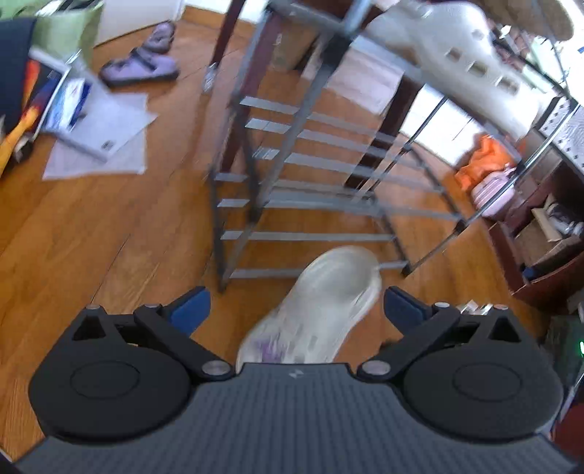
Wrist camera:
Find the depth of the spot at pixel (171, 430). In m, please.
That's 0.038 m.

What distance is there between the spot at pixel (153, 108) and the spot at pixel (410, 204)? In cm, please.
It comes to 71.7 cm.

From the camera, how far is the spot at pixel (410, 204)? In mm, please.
696 mm from the camera.

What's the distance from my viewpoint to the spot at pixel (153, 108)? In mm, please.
Estimated at 559 mm.

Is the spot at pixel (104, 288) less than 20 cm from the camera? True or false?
False

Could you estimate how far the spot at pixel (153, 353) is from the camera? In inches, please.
2.4 in or so.

